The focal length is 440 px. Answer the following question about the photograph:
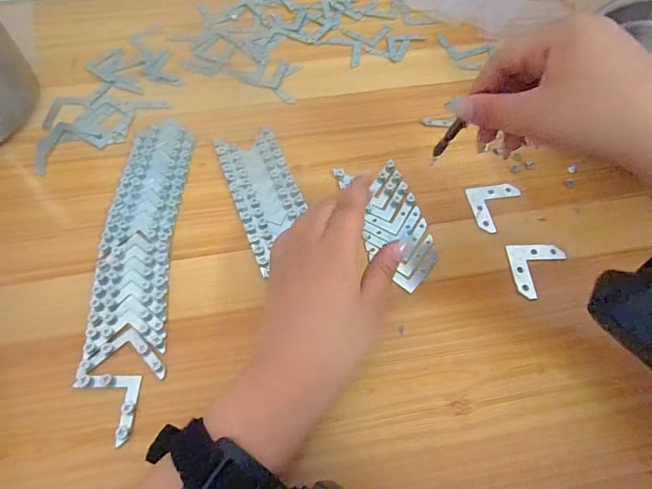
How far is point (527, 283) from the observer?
0.323 m

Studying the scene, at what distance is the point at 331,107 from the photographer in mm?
415

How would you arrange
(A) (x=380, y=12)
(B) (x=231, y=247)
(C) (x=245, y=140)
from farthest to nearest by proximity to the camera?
(A) (x=380, y=12) → (C) (x=245, y=140) → (B) (x=231, y=247)

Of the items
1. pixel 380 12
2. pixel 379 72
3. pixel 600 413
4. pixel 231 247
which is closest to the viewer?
pixel 600 413

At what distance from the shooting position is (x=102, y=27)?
1.546ft

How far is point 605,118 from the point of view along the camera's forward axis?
0.713ft

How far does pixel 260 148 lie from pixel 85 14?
279 mm

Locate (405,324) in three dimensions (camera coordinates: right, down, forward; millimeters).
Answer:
(56, 56, 311)

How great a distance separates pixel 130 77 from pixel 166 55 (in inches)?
1.79

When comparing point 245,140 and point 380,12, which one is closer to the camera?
point 245,140

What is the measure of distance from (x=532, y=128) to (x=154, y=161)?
0.963 ft

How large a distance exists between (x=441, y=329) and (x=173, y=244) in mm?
209

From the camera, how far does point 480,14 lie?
0.485 metres

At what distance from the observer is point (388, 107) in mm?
413

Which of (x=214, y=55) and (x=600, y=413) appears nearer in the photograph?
(x=600, y=413)

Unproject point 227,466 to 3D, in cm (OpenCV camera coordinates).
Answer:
(-4.7, 10.7, 21.1)

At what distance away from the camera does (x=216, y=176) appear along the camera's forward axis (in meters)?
0.371

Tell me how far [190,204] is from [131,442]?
0.177 meters

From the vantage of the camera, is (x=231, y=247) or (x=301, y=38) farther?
(x=301, y=38)

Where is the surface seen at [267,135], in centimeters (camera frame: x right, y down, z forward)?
(-5.2, -9.6, 39.2)

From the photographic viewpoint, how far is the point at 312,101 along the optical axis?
42.1 centimetres

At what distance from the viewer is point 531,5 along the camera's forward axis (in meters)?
0.493

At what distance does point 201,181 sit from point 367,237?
0.482 feet
